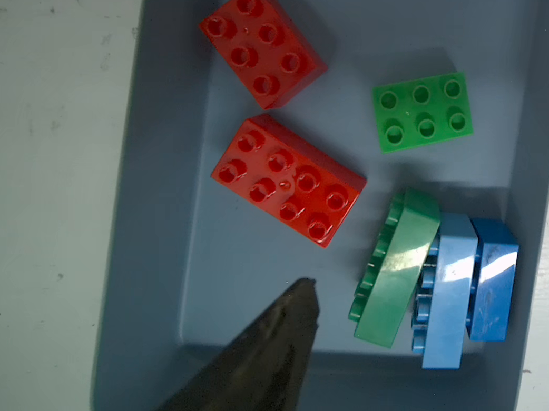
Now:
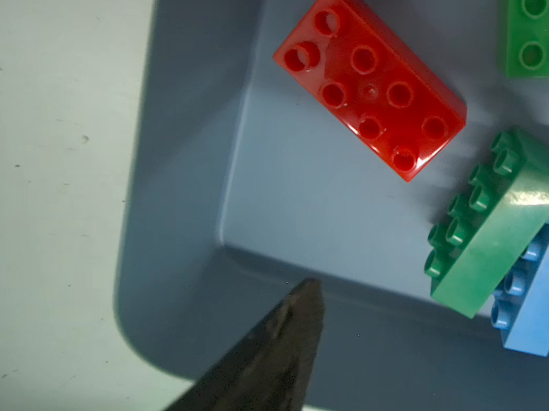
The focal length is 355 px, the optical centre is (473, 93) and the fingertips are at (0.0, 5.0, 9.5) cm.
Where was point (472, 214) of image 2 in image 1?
[375, 260]
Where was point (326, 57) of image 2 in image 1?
[250, 167]
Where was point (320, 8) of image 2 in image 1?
[241, 134]
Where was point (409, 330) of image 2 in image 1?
[343, 384]
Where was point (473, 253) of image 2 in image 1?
[379, 291]
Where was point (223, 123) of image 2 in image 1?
[178, 234]
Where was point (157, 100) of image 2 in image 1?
[125, 225]
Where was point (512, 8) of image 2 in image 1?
[375, 107]
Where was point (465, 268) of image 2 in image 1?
[375, 305]
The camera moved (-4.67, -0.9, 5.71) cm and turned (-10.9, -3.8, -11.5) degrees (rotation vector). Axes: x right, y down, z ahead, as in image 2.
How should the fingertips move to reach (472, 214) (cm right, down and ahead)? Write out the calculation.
In image 1: (375, 260)
Lens distortion: small
Corrected for the turn = (375, 260) rotated by (10.9, 3.8, 11.5) degrees = (383, 163)
Parallax in x = 383 - 472 = -89 px
Pixels from centre = 383 - 473 = -90 px
Depth = (focal length * move right - pixels from centre * move ahead) / parallax = (355 * (-4.67) - (-90) * 5.71) / (-89) = (-1657.85 - (-513.9)) / (-89) = -1143.95 / (-89) = 12.9 cm
Right of the camera ~ 0.0 cm
Down from the camera ~ 4.1 cm
Offset = (right, down, depth) - fingertips = (0.0, 4.1, 12.9) - (0.0, 5.0, 9.5) = (0.0, -0.9, 3.4) cm
Between the fingers? no
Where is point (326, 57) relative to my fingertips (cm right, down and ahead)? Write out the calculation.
In image 1: (250, 167)
Lens distortion: small
Corrected for the turn = (250, 167) rotated by (10.9, 3.8, 11.5) degrees = (280, 56)
Parallax in x = 280 - 326 = -46 px
Pixels from centre = 280 - 473 = -193 px
Depth = (focal length * move right - pixels from centre * move ahead) / parallax = (355 * (-4.67) - (-193) * 5.71) / (-46) = (-1657.85 - (-1102.03)) / (-46) = -555.82 / (-46) = 12.1 cm
Right of the camera = (x - centre x) * depth / focal length = (326 - 473) * 12.1 / 355 = -5.0 cm
Down from the camera = (y - centre y) * depth / focal length = (57 - 93) * 12.1 / 355 = -1.2 cm
Offset = (right, down, depth) - fingertips = (-5.0, -1.2, 12.1) - (0.0, 5.0, 9.5) = (-5.0, -6.2, 2.6) cm
Between the fingers? no
